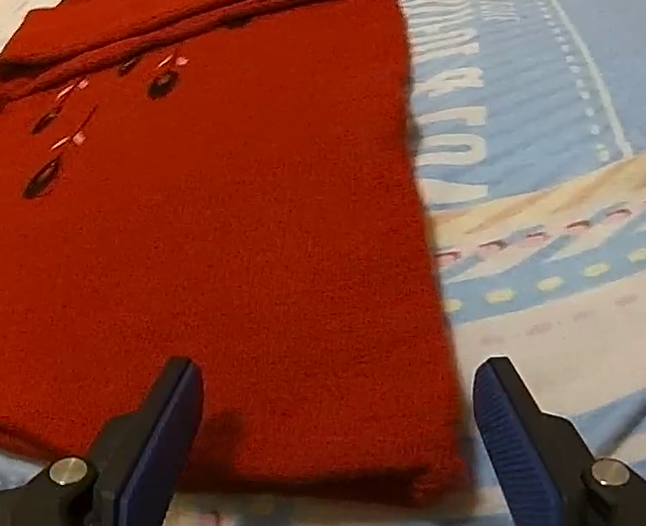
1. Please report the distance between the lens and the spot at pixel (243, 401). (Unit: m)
0.132 m.
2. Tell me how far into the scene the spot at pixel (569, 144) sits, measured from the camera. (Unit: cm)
Close to 16.9 cm.
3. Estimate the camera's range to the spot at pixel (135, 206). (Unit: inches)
8.2 in.
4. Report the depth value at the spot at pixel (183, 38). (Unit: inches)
13.0 in.
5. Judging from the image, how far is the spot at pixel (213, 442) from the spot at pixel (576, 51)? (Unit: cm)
Roughly 22.1 cm in a straight line.
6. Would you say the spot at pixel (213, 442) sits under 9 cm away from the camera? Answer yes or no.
no
